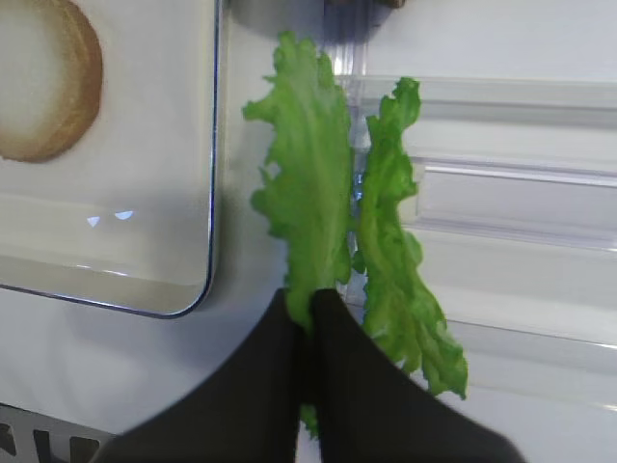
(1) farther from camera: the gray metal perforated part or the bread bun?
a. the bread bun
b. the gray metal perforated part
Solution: b
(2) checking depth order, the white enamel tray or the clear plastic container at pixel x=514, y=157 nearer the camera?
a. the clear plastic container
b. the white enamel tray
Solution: a
